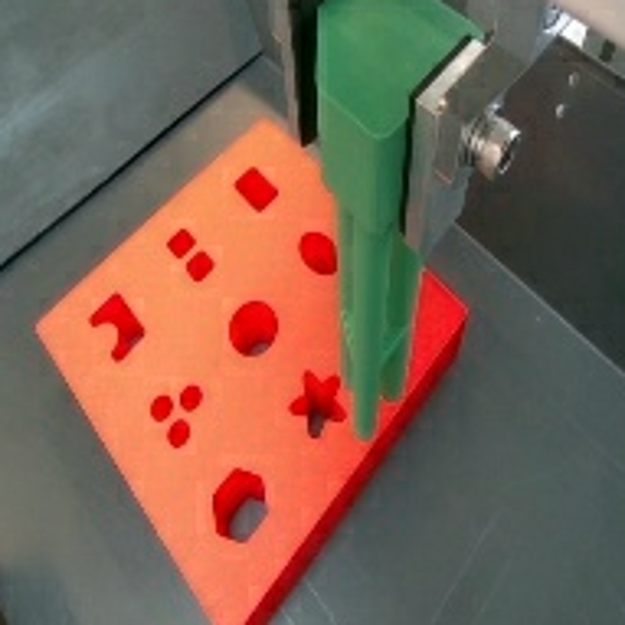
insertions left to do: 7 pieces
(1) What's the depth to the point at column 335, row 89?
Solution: Approximately 116mm.
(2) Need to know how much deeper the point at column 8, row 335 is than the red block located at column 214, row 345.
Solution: Approximately 74mm.
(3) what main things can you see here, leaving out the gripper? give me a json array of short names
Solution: ["red board", "green pronged piece", "grey surface"]
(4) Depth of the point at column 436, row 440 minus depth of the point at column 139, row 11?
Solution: Approximately -119mm.
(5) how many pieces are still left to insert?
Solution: there are 7 pieces left to insert.
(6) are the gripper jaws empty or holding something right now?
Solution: holding something
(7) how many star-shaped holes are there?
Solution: there's one star-shaped hole.
